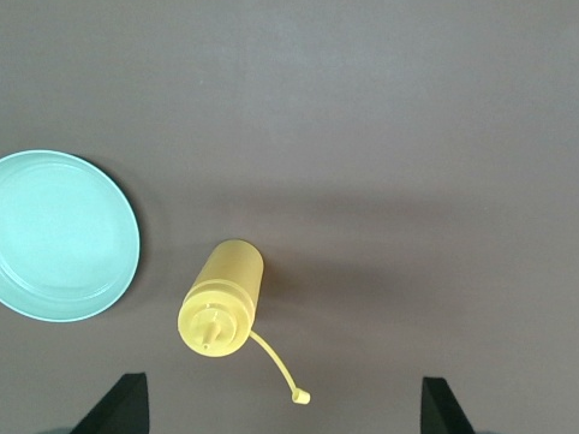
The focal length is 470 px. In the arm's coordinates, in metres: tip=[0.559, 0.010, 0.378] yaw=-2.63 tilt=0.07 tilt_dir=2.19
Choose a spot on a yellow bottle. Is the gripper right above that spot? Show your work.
Yellow bottle: at (216, 314)
Where the gripper would land: (304, 209)
Offset right in the image ≈ -0.070 m
Offset up in the image ≈ -0.057 m
Image right, in the arm's axes = (cos(yaw), sin(yaw)) = (cos(-2.63), sin(-2.63)) = (-0.872, -0.490)
Image up, in the arm's axes = (-sin(yaw), cos(yaw)) = (0.490, -0.872)
Move = offset right * image right + offset up * image up = -0.070 * (-0.872, -0.490) + (-0.057) * (0.490, -0.872) = (0.033, 0.084) m
Goal = tip + move = (0.559, 0.010) + (0.033, 0.084) = (0.592, 0.094) m
Length of the move = sqrt(0.033^2 + 0.084^2) = 0.090 m
Lined up (within 0.02 m)? 0.090 >= 0.02, so no
